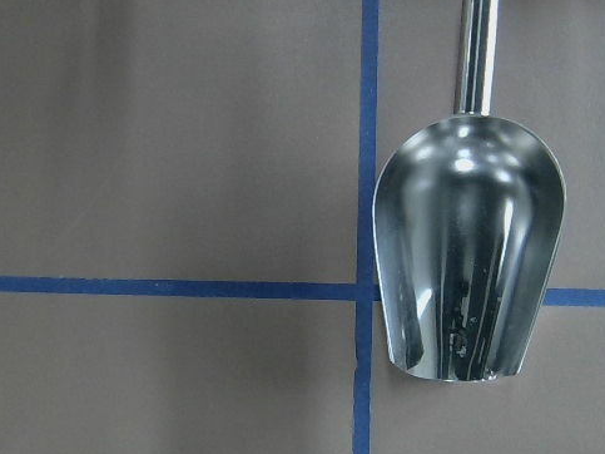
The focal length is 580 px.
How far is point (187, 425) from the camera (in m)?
0.353
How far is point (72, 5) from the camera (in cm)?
37.3
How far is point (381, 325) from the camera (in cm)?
34.5
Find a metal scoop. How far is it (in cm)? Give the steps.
Pixel: (469, 247)
Edge pixels: (397, 150), (564, 181)
Size in pixels = √((564 - 397)² + (181 - 150)²) = 170 px
Physical size ≈ 8.6 cm
Distance = focal length · physical size / size in pixels = 580 · 8.6 / 170 = 29.3 cm
